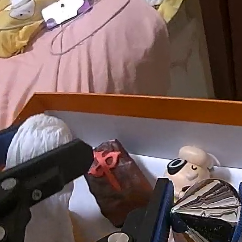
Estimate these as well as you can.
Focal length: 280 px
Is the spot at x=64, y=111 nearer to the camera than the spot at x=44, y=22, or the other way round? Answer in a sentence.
The spot at x=64, y=111 is nearer.

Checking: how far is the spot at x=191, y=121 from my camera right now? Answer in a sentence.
Its depth is about 15.8 cm.

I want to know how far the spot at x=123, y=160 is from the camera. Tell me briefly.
Around 18.9 cm.

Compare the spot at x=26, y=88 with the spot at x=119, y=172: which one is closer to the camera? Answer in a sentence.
The spot at x=119, y=172 is closest.

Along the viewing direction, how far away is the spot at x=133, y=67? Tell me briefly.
Roughly 53.7 cm from the viewpoint.

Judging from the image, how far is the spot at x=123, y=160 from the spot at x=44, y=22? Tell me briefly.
About 71.8 cm.

